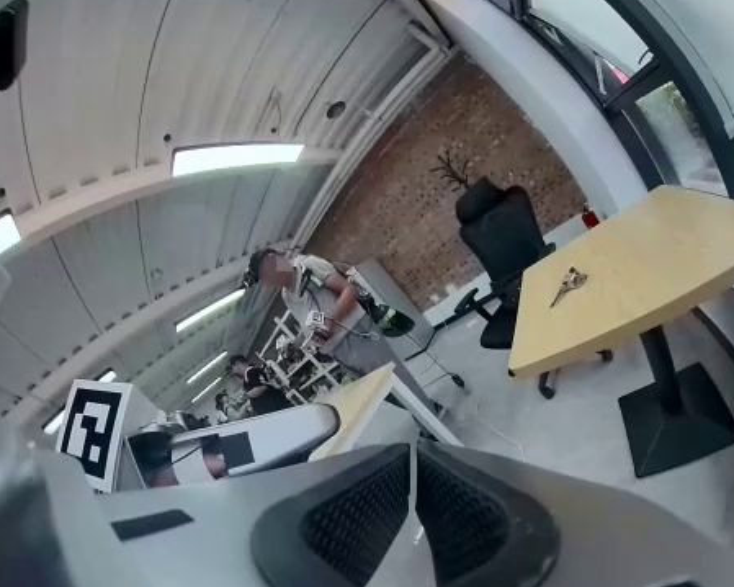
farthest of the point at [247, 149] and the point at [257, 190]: point at [257, 190]
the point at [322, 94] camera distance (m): 2.17
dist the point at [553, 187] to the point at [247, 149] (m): 2.87
